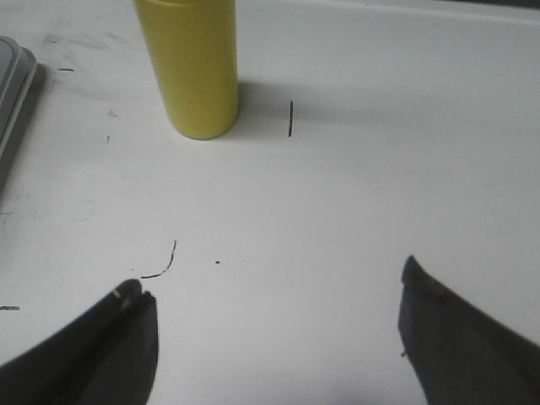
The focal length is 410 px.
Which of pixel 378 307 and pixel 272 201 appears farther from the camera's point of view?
pixel 272 201

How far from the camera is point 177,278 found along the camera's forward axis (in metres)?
0.31

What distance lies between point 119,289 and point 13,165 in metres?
0.29

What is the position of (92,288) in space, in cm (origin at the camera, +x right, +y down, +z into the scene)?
(-12.6, 6.8, 30.0)

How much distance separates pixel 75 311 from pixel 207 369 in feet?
0.33

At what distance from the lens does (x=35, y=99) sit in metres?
0.37

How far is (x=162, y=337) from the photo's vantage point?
0.947ft

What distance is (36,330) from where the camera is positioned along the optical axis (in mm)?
287

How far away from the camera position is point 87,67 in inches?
15.14

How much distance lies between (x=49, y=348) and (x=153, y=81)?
33.6 centimetres

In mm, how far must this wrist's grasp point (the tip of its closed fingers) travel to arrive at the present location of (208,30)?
190

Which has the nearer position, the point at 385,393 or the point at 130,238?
the point at 385,393

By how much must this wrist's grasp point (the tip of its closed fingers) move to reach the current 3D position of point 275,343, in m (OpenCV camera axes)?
(0.003, 0.073, 0.174)

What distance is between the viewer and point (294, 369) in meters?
0.28

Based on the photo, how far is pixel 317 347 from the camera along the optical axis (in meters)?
0.29

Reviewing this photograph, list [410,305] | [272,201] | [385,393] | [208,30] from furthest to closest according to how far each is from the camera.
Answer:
[272,201] > [385,393] > [208,30] > [410,305]

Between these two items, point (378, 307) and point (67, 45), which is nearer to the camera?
point (378, 307)

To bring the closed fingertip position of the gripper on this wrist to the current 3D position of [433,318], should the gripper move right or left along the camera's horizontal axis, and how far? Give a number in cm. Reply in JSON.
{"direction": "right", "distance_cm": 3.4}

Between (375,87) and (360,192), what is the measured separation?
114 millimetres

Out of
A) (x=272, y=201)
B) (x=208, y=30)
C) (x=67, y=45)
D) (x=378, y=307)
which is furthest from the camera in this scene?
(x=67, y=45)

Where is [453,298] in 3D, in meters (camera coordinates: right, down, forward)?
(0.042, 0.024, 0.095)

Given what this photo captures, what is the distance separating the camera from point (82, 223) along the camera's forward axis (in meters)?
0.32

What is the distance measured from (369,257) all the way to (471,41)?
26.2 cm

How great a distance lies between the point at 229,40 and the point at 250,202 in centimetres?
12.5

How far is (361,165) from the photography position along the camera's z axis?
35.6cm

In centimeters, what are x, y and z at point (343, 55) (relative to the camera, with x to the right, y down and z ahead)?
(7.5, -13.5, 40.9)

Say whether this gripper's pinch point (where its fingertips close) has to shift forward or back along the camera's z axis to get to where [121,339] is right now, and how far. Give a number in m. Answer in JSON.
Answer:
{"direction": "back", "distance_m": 0.023}
